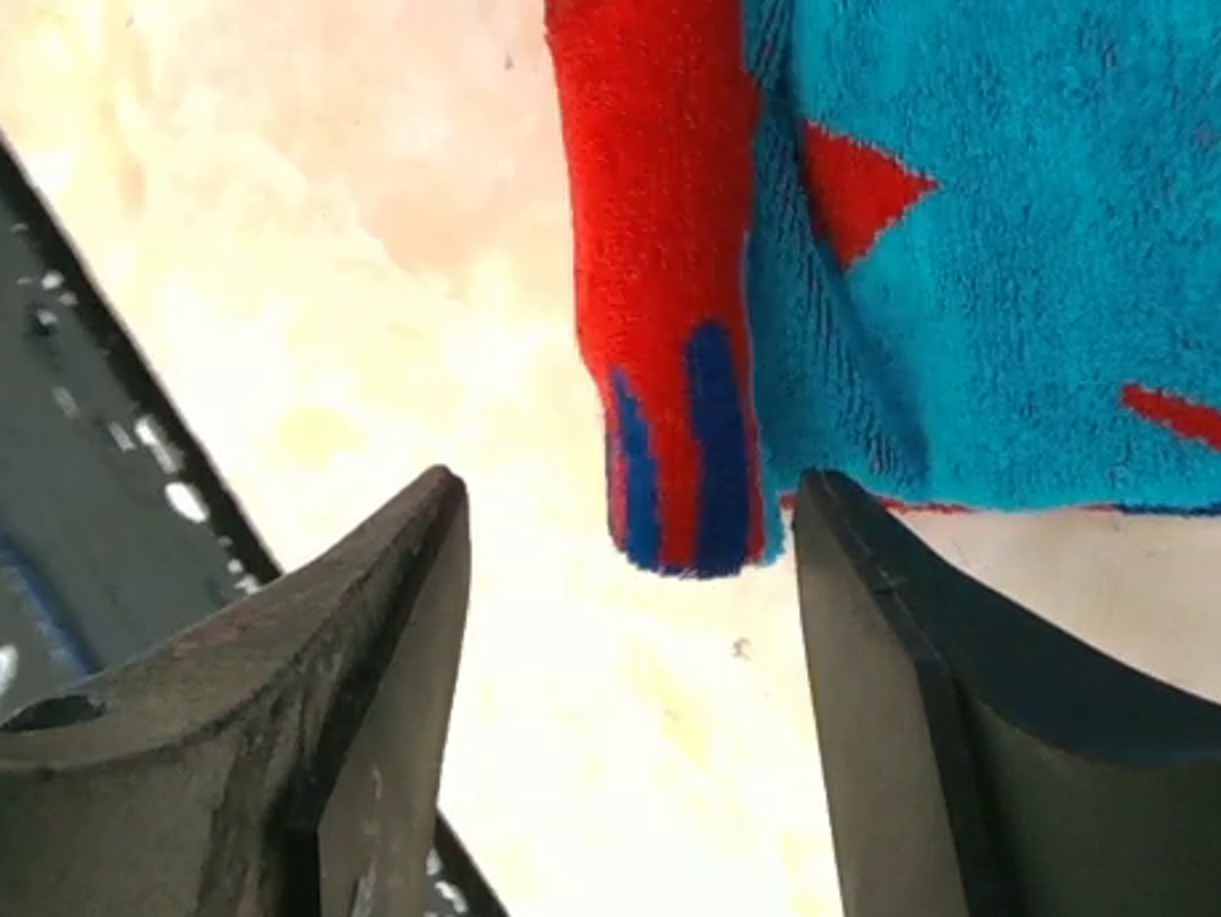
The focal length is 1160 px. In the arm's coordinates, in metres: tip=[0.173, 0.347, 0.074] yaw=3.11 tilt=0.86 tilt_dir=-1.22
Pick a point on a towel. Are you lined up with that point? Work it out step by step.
Towel: at (1174, 41)
Spot straight below the gripper: (710, 453)
Error right in the image ≈ 0.061 m
Error up in the image ≈ 0.060 m
Image right, in the arm's axes = (cos(yaw), sin(yaw)) = (cos(3.11), sin(3.11)) = (-1.000, 0.032)
Image up, in the arm's axes = (-sin(yaw), cos(yaw)) = (-0.032, -1.000)
Move = error right * image right + error up * image up = 0.061 * (-1.000, 0.032) + 0.060 * (-0.032, -1.000) = (-0.063, -0.058) m
Goal = tip + move = (0.173, 0.347) + (-0.063, -0.058) = (0.110, 0.289) m
Distance to move = sqrt((-0.063)^2 + (-0.058)^2) = 0.086 m
Lined up (within 0.02 m)? 0.086 >= 0.02, so no
